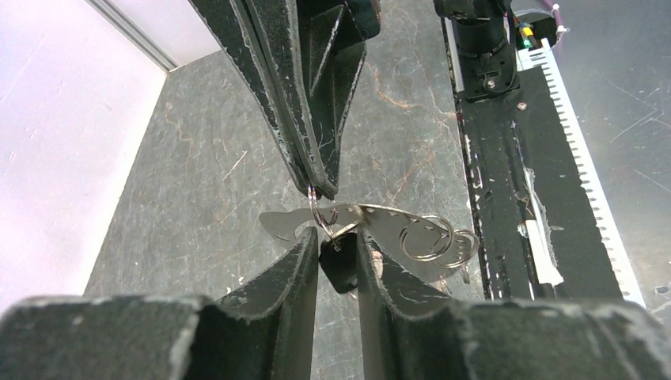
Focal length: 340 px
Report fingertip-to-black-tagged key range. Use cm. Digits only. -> 1.2
